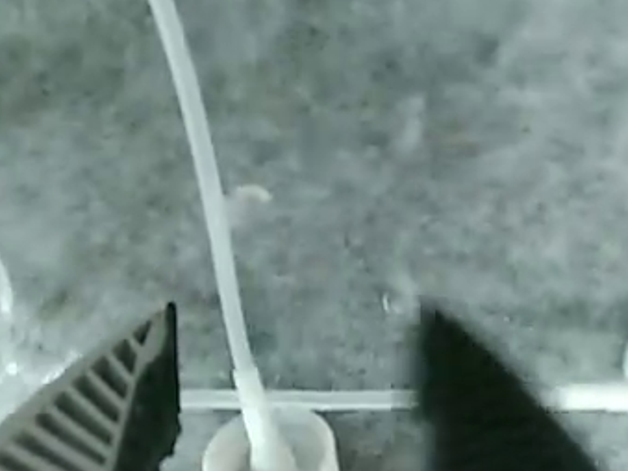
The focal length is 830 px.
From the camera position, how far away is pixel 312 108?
0.138m

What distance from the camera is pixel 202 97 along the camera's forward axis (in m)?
0.137

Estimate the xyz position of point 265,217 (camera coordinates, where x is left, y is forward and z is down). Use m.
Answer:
(0.008, 0.146, -0.003)

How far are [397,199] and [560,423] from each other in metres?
0.053

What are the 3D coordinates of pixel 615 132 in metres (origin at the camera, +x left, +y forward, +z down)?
(-0.050, 0.141, -0.017)

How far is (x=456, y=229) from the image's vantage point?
0.482 ft

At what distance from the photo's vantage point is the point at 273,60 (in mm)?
135

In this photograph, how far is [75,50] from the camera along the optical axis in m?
0.134

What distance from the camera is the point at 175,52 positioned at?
5.30 inches

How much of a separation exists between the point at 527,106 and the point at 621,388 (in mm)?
53

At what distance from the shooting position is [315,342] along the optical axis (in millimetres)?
156

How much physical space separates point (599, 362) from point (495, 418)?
0.063 meters

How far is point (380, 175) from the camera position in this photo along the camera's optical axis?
143 mm

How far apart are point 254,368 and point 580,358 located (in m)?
0.061

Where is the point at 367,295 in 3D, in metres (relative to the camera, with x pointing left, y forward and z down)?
(-0.010, 0.152, 0.011)

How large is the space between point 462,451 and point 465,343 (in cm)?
2.5

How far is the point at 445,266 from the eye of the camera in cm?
15.0

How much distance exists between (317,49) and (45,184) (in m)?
0.052
